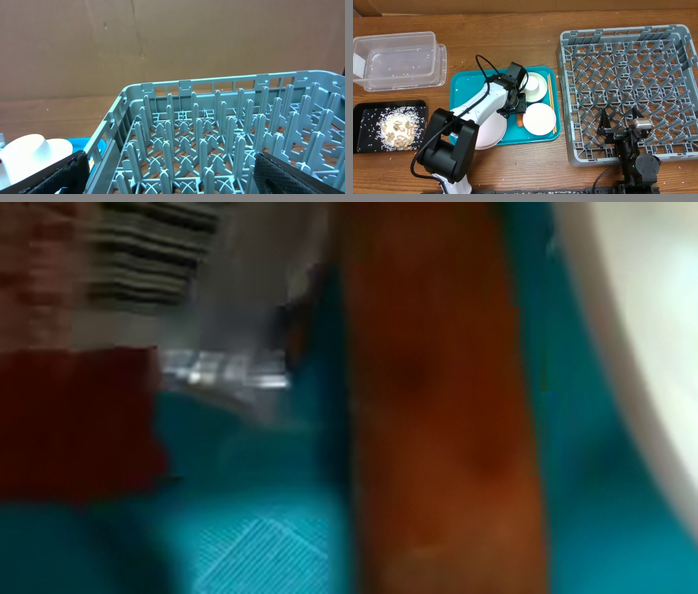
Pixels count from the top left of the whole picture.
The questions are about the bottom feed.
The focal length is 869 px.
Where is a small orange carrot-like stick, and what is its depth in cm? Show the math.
Pixel: (438, 416)
Edge pixels: (354, 467), (536, 463)
Size in the image = √((536 - 354)² + (467 - 463)²) = 182 px
Actual size ≈ 1.6 cm
Depth = focal length × actual size / size in the image = 869 × 1.6 / 182 = 7.6 cm
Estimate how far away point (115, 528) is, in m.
0.093
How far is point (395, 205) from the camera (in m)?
0.073
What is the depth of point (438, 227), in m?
0.073
